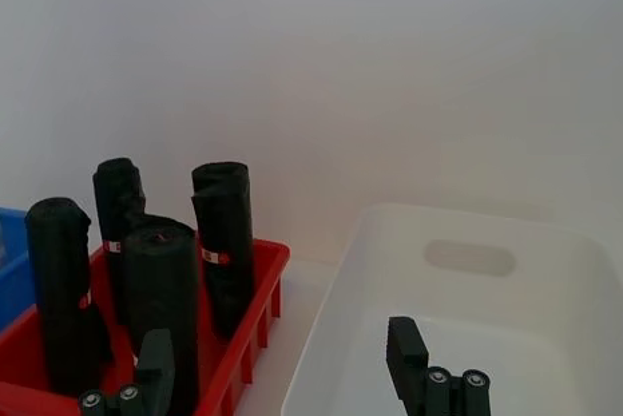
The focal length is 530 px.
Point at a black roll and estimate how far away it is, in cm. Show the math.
Position in the image: (161, 262)
Opposite edges: (129, 320), (197, 316)
Size in pixels = √((197 - 129)² + (320 - 316)²) = 68 px
Real size ≈ 4.3 cm
Depth = focal length · real size / size in pixels = 530 · 4.3 / 68 = 33.5 cm
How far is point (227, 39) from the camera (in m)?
0.552
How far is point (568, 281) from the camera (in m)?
0.438
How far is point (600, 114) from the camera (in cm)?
47.0
